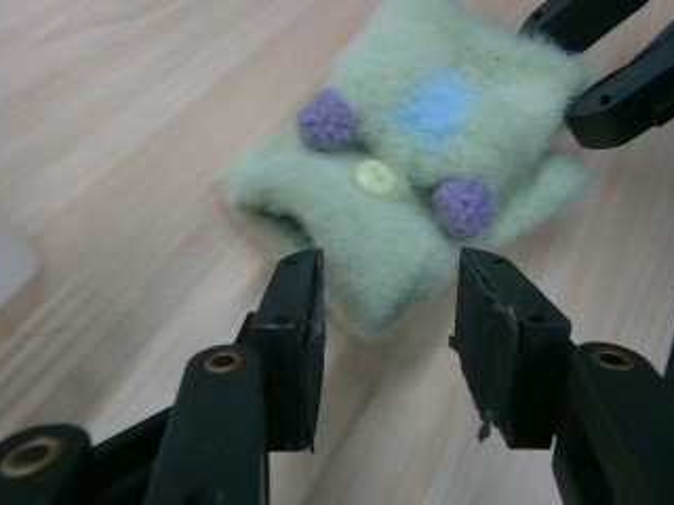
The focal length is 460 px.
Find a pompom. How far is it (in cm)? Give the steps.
Pixel: (327, 120)
Endpoints: (308, 105), (347, 143)
Apparent span = √((347 - 308)² + (143 - 105)²) = 54 px
Physical span ≈ 1.4 cm
Distance = focal length × physical span / apparent span = 460 × 1.4 / 54 = 11.9 cm
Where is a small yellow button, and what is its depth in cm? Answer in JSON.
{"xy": [375, 177], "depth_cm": 11.3}
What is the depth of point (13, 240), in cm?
12.2
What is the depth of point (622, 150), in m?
0.19
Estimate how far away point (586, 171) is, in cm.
14.9
